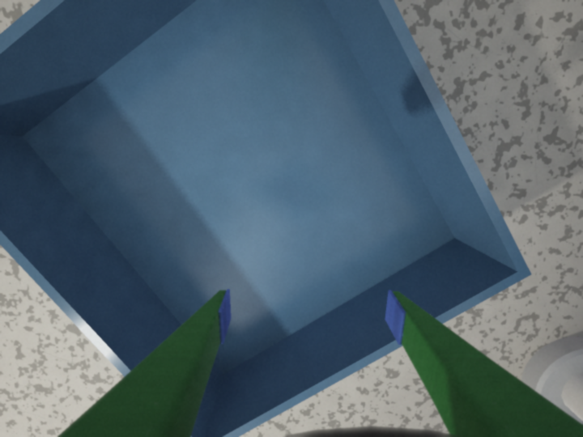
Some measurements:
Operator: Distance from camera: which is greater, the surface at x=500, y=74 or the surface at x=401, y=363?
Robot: surface at x=401, y=363
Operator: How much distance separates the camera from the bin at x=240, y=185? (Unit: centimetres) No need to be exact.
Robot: 25
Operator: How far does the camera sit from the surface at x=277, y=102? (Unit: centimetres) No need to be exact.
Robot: 23
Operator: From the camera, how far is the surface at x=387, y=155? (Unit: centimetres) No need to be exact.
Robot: 24
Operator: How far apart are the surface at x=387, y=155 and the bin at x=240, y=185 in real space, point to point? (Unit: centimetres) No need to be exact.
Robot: 12
